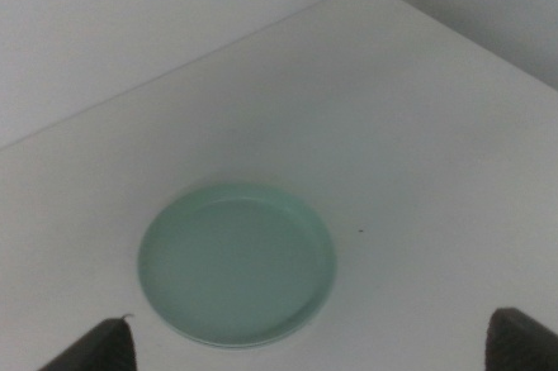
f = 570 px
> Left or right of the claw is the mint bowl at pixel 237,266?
Confirmed: left.
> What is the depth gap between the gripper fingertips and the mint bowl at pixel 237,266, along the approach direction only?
It's 39.4 cm.
